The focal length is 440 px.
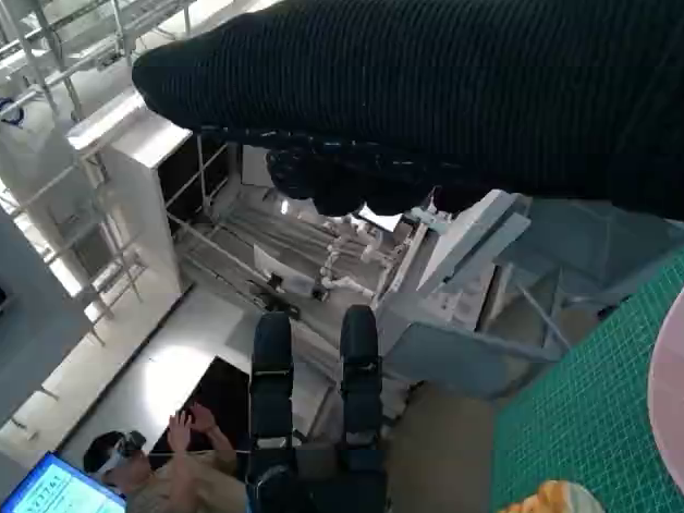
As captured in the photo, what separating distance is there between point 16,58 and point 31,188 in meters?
0.701

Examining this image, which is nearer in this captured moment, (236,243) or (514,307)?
(514,307)

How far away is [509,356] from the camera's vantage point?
1.243 meters

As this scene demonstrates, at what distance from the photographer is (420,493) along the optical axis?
264.8cm

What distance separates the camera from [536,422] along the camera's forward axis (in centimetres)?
52.9

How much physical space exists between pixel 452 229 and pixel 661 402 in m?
1.426

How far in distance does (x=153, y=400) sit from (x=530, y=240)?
3.329 meters

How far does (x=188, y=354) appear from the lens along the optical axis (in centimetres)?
400.0

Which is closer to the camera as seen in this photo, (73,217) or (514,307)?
(514,307)

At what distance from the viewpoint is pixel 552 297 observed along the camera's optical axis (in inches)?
53.10

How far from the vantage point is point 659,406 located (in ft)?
0.981

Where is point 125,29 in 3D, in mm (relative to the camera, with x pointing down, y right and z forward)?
(-1240, -1183, 2379)

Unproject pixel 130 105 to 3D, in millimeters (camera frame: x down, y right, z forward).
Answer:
(-837, -1170, 2403)

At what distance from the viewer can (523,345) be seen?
1.216m

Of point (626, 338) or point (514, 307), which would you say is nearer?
point (626, 338)

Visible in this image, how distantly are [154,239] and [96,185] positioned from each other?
2.194 ft

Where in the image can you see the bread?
(548,503)

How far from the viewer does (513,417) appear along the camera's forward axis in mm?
588
